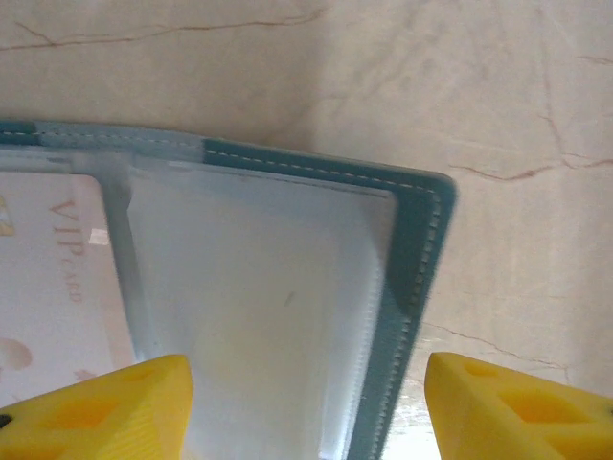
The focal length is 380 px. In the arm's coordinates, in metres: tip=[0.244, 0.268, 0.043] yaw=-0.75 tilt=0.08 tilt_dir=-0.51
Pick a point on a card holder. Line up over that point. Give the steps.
Card holder: at (278, 267)
Spot straight below the gripper: (300, 304)
Error right in the image ≈ -0.006 m
Error up in the image ≈ 0.014 m
Image right, in the arm's axes = (cos(yaw), sin(yaw)) = (cos(-0.75), sin(-0.75)) = (0.732, -0.682)
Image up, in the arm's axes = (-sin(yaw), cos(yaw)) = (0.682, 0.732)
Move = error right · image right + error up · image up = -0.006 · (0.732, -0.682) + 0.014 · (0.682, 0.732) = (0.005, 0.014) m
Target = tip + move = (0.244, 0.268) + (0.005, 0.014) = (0.249, 0.282) m
Distance to move = √(0.005² + 0.014²) = 0.015 m
Lined up before moving (within 0.02 m)? 0.015 < 0.02, so yes
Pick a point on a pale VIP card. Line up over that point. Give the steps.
Pale VIP card: at (64, 335)
Spot straight below the gripper: (300, 304)
Error right in the image ≈ -0.076 m
Error up in the image ≈ -0.008 m
Image right, in the arm's axes = (cos(yaw), sin(yaw)) = (cos(-0.75), sin(-0.75)) = (0.732, -0.682)
Image up, in the arm's axes = (-sin(yaw), cos(yaw)) = (0.682, 0.732)
Move = error right · image right + error up · image up = -0.076 · (0.732, -0.682) + (-0.008) · (0.682, 0.732) = (-0.061, 0.046) m
Target = tip + move = (0.244, 0.268) + (-0.061, 0.046) = (0.183, 0.314) m
Distance to move = √((-0.061)² + 0.046²) = 0.076 m
Lined up before moving (within 0.02 m)? 0.076 ≥ 0.02, so no
